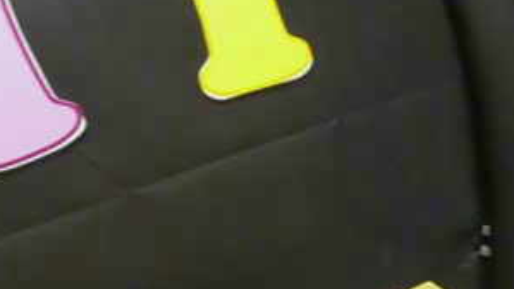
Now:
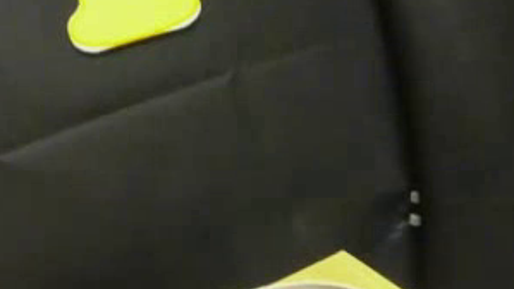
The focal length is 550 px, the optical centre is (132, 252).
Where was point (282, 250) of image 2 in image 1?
[373, 277]
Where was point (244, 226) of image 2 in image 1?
[343, 255]
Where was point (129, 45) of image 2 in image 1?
[251, 93]
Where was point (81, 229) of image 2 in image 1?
[206, 255]
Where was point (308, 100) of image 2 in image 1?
[401, 144]
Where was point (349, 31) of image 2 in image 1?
[437, 80]
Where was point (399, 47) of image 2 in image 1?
[480, 95]
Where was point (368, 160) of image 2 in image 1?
[449, 197]
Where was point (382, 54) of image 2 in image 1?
[464, 100]
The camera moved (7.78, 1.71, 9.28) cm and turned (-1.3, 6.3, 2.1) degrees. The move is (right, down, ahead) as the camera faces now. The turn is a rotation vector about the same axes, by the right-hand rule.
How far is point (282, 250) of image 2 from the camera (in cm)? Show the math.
Same point in image 1: (373, 277)
Lens distortion: too large to triangulate
Estimated depth ≈ 75.7 cm
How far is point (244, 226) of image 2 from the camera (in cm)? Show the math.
Same point in image 1: (343, 255)
Lens distortion: too large to triangulate
Estimated depth ≈ 72.6 cm
